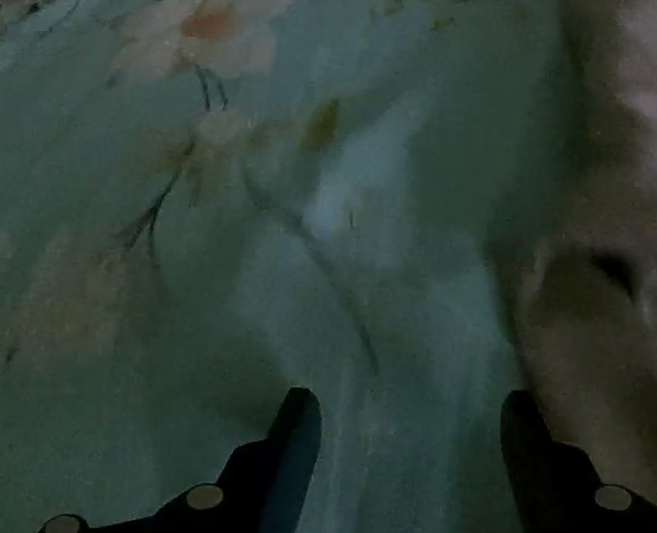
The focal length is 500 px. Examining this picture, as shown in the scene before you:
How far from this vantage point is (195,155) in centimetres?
18.1

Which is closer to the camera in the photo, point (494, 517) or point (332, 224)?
point (494, 517)

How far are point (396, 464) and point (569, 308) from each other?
0.071 meters

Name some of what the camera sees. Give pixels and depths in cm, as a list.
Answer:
- pale blue floral bedsheet (137, 255): 15.7 cm

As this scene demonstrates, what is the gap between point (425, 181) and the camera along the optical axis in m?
0.175

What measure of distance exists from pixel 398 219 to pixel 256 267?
50 millimetres

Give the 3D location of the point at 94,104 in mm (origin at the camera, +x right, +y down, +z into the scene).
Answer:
(-105, -70, 196)

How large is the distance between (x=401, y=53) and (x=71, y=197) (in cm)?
15.3

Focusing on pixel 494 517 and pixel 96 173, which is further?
pixel 96 173

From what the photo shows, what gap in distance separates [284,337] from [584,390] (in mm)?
89

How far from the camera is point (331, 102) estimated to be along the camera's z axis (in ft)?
0.646

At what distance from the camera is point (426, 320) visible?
0.485 ft

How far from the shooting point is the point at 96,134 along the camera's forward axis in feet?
0.611

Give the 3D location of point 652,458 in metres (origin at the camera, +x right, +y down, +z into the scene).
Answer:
(0.091, 0.056, 0.114)

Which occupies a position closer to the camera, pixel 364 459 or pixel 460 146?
pixel 364 459

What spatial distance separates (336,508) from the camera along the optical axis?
118 mm

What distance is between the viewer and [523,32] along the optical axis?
0.730 feet

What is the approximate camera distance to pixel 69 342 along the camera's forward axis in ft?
0.459
